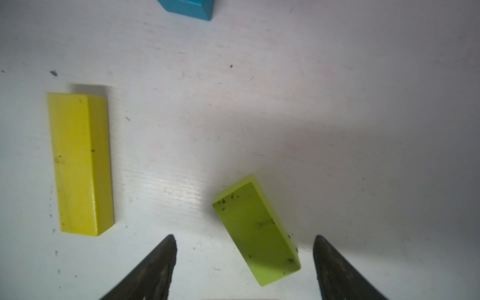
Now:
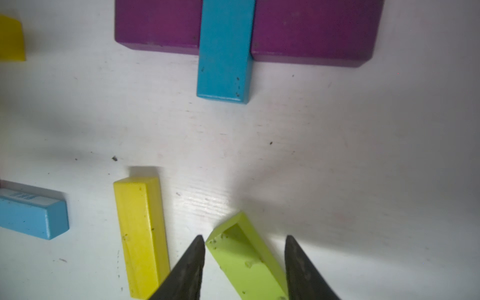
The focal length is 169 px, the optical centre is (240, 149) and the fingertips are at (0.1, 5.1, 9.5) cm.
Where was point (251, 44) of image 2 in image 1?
out of view
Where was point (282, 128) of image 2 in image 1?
[243, 52]
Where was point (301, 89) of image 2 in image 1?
[265, 11]
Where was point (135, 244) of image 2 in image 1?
[71, 168]
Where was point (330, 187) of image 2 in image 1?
[284, 116]
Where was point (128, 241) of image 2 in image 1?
[62, 164]
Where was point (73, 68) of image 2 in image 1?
out of view
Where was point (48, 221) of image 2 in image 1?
out of view
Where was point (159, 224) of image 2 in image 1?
[101, 148]
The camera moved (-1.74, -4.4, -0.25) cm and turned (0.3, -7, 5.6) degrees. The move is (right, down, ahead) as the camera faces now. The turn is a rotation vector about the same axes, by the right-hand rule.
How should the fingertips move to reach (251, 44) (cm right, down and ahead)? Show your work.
Same point in image 1: out of view, so can't triangulate
Estimated depth ~ 9.3 cm
Right of the camera ~ 0.6 cm
Down from the camera ~ -5.4 cm
From the fingertips = (right, down, depth) - fingertips = (0.6, -5.4, 9.3) - (0.1, 5.1, 9.5) = (0.5, -10.5, -0.2) cm
Between the fingers? no
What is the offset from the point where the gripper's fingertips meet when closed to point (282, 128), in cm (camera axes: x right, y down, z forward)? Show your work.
Same point in image 1: (243, 52)
Lens distortion: small
Corrected for the turn = (243, 52) rotated by (-0.3, 7, -5.6) degrees = (254, 52)
Disparity in y = 52 - 128 = -76 px
Pixels from centre = 52 - 149 = -97 px
Depth = (focal length * move down - pixels from centre * move ahead) / disparity = (169 * (-4.4) - (-97) * (-0.25)) / (-76) = (-743.6 - 24.25) / (-76) = -767.85 / (-76) = 10.1 cm
Right of the camera ~ 2.5 cm
Down from the camera ~ -1.1 cm
From the fingertips = (right, down, depth) - fingertips = (2.5, -1.1, 10.1) - (0.1, 5.1, 9.5) = (2.4, -6.2, 0.6) cm
Between the fingers? no
